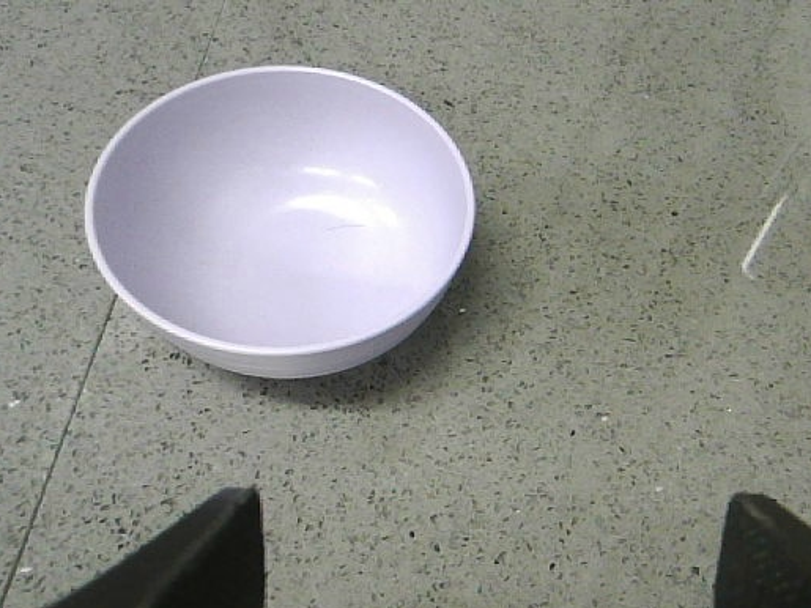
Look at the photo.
[request] Give the up/down error between the gripper's forward axis and the bowl, measured in the wrist camera view. In millimeters, please. Reply in plain English.
[reply] To bring the jaws onto the bowl vertically in the wrist view, the gripper should travel 8 mm up.
[request] Forward distance along the approach axis, fingertips to the bowl? In millimeters, please. Reply in plain English.
[reply] In the gripper's forward direction, the gap from the tips to the bowl measures 225 mm.
[request] The bowl is on the left or the right of the end effector? Reply in plain English.
[reply] The lateral correction needed for the bowl is to the left.
